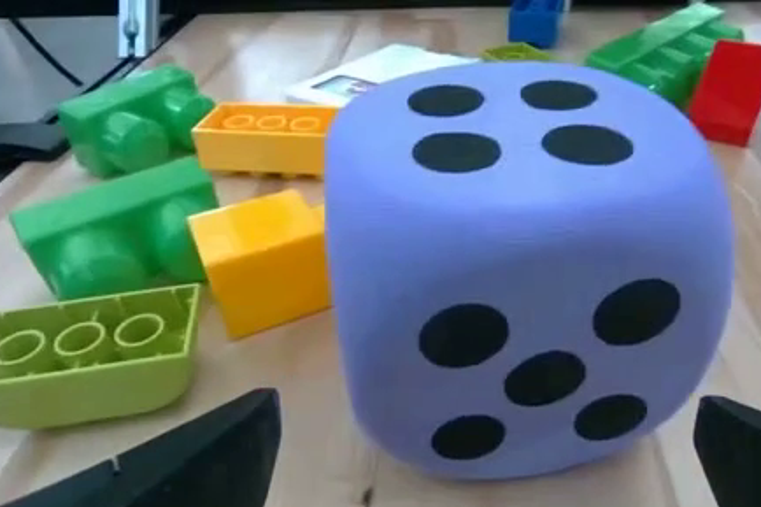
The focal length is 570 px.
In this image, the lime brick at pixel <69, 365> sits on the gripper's left.
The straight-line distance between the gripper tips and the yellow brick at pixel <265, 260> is 0.095 meters.
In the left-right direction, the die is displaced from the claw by 0.004 meters right.
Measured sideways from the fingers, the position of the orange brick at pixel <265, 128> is 0.088 meters left.
